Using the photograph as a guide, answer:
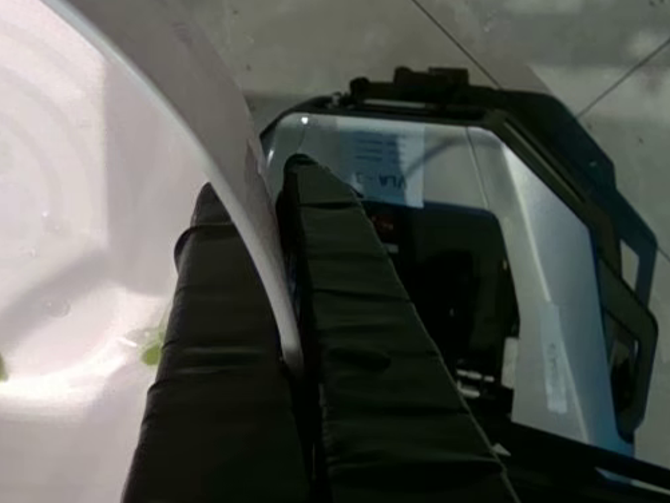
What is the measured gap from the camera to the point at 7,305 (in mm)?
162

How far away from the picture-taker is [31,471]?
0.547ft

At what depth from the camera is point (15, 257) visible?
0.511ft

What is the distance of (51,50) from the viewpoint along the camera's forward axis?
13.2cm

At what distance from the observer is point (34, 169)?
0.14 metres

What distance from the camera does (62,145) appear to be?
0.14 metres

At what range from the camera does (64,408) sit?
0.17 meters

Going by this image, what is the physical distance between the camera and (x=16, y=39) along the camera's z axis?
0.430 ft
